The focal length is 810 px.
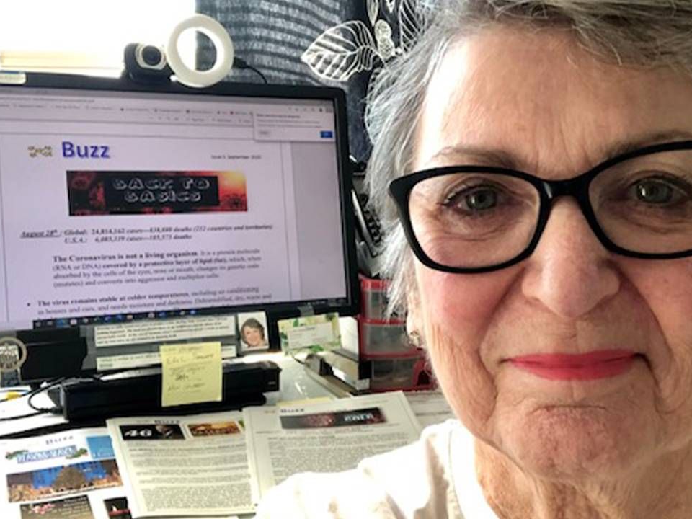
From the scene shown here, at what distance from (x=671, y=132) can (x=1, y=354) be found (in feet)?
3.31

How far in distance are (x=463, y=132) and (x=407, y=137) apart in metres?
0.12

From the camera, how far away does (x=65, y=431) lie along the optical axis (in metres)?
1.24

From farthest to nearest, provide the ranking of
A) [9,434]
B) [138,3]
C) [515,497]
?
1. [138,3]
2. [9,434]
3. [515,497]

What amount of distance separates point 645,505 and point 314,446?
53 cm

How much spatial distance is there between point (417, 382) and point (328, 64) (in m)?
0.84

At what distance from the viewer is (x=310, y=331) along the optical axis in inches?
55.2

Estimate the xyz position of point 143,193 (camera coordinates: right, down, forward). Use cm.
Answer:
(-32, -10, 129)

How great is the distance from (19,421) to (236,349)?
1.14ft

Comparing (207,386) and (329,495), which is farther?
(207,386)

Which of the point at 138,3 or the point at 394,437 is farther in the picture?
the point at 138,3

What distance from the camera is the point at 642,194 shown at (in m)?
0.70

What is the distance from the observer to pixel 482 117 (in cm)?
72

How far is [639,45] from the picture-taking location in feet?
2.30

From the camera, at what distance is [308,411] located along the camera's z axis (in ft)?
4.31

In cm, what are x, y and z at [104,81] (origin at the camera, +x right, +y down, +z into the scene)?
(-37, -27, 126)

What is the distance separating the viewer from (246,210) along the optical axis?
1.35m

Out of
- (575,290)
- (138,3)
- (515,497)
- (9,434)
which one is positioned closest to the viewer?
(575,290)

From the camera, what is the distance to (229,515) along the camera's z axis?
102 cm

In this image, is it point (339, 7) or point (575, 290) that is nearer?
point (575, 290)

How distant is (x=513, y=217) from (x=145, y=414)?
2.59 feet

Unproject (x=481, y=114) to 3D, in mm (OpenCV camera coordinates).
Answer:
(121, -130, 720)

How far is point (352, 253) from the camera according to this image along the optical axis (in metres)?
1.42
